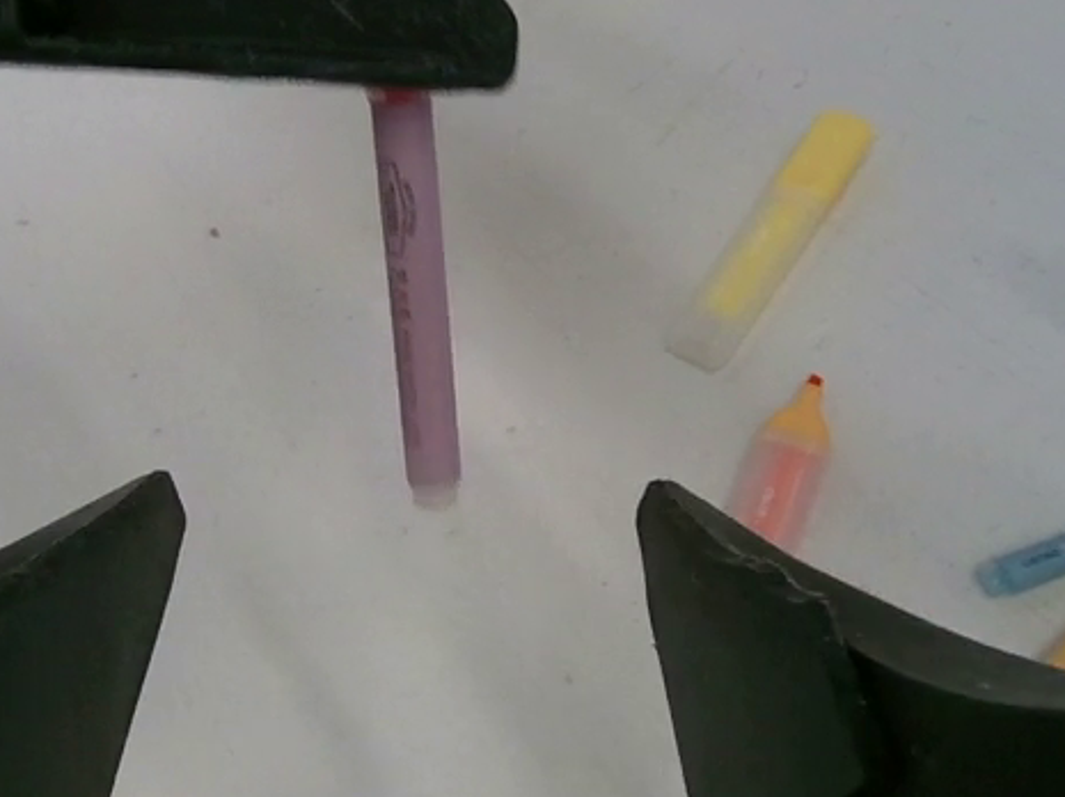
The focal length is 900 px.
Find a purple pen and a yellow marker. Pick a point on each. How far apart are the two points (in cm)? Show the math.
Purple pen: at (401, 113), depth ≈ 15.5 cm
Yellow marker: at (752, 269), depth ≈ 33.3 cm
Offset across the image ≈ 12.2 cm
Depth offset = 33.3 - 15.5 = 17.8 cm
Distance = sqrt(offset across the image^2 + depth offset^2) = sqrt(12.2^2 + 17.8^2) = 21.6 cm
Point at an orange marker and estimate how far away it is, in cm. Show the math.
Position in the image: (777, 482)
Edge pixels: (751, 444), (822, 470)
Span in the image = sqrt((822 - 751)^2 + (470 - 444)^2) = 76 px
True span ≈ 2.4 cm
Distance = focal length * true span / span in the image = 900 * 2.4 / 76 = 28.4 cm
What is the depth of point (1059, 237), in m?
0.321
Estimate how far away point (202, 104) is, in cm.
47.9
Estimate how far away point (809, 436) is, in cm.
30.1
